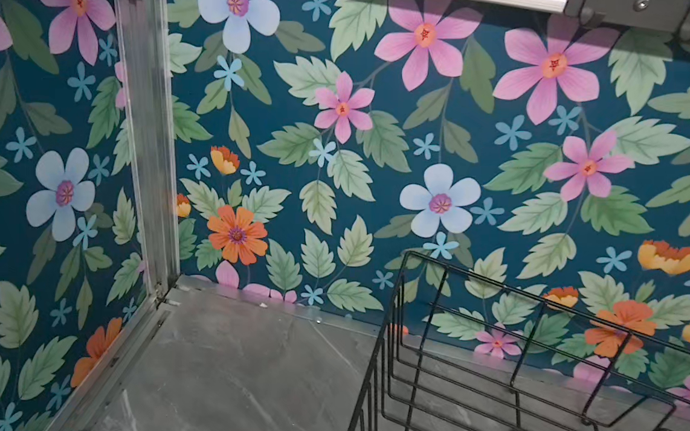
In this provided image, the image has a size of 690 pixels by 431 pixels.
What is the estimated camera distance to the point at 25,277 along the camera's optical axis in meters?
0.34

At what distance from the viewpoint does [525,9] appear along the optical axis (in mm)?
385

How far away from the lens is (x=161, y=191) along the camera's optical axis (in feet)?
1.62

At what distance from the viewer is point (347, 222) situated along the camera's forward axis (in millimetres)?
505

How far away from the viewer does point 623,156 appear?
0.44 metres

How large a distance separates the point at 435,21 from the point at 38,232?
41.4 centimetres

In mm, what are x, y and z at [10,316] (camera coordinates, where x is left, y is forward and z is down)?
(298, 331, 84)

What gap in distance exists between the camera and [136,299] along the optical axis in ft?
1.74

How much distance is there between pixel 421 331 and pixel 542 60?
33.7 cm

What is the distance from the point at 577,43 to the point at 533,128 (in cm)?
7.9

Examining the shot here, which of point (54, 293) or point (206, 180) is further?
point (206, 180)

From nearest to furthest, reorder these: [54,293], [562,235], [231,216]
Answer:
1. [54,293]
2. [562,235]
3. [231,216]

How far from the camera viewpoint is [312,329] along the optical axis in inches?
20.82

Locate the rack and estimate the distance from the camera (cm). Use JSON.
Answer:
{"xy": [562, 422], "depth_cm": 49.2}

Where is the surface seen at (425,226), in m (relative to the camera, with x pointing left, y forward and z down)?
(-0.092, 0.496, 0.012)

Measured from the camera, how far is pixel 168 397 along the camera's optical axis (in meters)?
0.41

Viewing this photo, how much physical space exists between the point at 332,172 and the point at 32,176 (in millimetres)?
296

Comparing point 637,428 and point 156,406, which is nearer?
point 156,406
